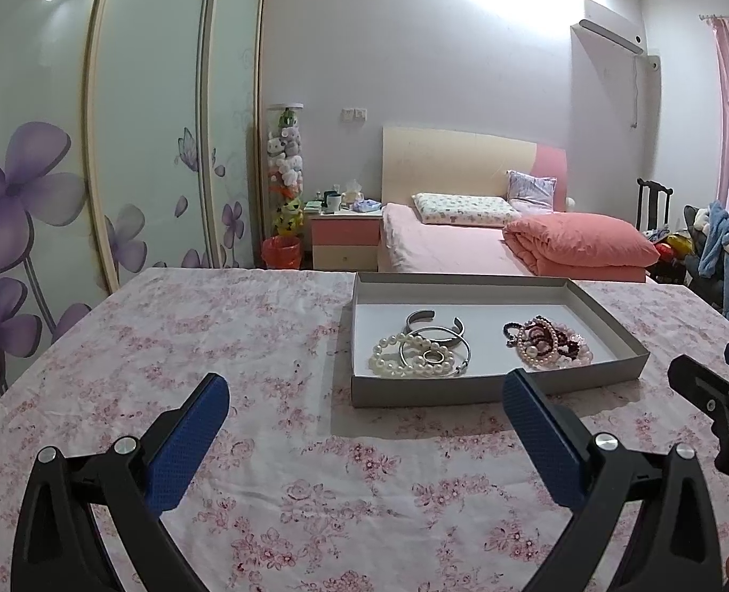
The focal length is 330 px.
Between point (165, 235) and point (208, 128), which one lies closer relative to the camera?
point (165, 235)

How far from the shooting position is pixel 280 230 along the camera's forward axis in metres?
2.199

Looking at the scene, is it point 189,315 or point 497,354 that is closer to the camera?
point 497,354

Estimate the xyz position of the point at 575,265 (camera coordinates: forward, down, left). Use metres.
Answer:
(1.177, -0.118, -0.885)

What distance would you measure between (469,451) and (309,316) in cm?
24.7

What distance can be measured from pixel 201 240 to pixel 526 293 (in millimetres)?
1477

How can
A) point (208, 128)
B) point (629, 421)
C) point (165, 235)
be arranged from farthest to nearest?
point (208, 128) > point (165, 235) > point (629, 421)

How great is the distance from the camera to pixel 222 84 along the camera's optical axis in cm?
137.0

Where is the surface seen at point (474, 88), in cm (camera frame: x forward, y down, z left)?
(194.5, -149.8, -80.0)

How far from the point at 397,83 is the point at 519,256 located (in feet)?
4.818

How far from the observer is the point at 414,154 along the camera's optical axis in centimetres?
211.4

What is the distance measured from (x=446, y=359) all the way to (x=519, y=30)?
275.7 centimetres

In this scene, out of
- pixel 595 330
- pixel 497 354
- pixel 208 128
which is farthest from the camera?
pixel 208 128

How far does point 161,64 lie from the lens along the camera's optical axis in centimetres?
84.4

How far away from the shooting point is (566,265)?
1.195m

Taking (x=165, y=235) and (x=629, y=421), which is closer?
(x=629, y=421)

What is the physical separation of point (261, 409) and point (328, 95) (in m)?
2.279

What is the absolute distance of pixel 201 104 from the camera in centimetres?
121.5

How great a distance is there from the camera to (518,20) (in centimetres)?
165.9

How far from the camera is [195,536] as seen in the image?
0.477 ft

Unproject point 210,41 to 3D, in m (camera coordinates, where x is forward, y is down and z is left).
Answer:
(1.077, -1.188, 0.733)

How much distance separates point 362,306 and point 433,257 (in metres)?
1.083

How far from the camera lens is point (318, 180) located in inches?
88.21
